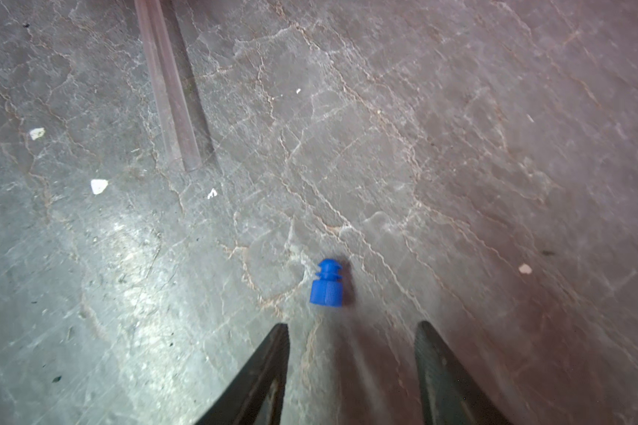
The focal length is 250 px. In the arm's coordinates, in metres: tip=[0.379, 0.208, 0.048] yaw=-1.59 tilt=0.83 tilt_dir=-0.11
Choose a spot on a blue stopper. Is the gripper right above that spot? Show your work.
Blue stopper: pixel (326, 290)
Spot straight below the gripper: (343, 331)
Gap right in the picture ≈ -0.009 m
Gap up in the picture ≈ 0.018 m
Picture right, in the arm's axes = (cos(yaw), sin(yaw)) = (cos(-1.59), sin(-1.59)) = (-0.019, -1.000)
Picture up, in the arm's axes = (-sin(yaw), cos(yaw)) = (1.000, -0.019)
Move = gap right · picture right + gap up · picture up = -0.009 · (-0.019, -1.000) + 0.018 · (1.000, -0.019) = (0.018, 0.009) m
Target = tip + move = (0.379, 0.208) + (0.018, 0.009) = (0.397, 0.217) m
Length of the move = √(0.018² + 0.009²) = 0.02012 m
Lined up (within 0.02 m)? 0.02012 ≥ 0.02, so no
